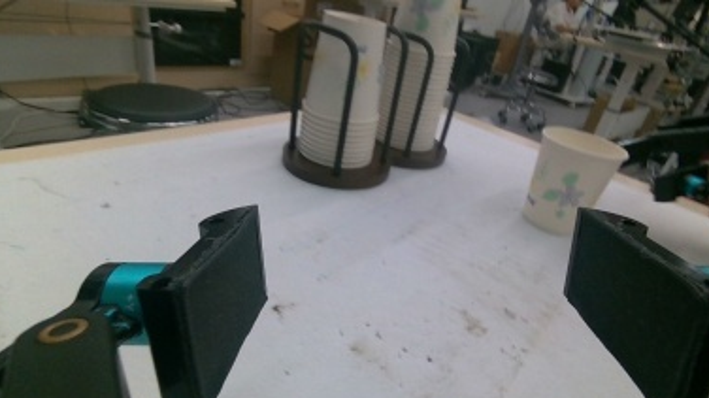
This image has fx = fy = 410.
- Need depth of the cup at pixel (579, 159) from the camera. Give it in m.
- About 0.331 m.
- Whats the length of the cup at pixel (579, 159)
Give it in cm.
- 9.9 cm, roughly.
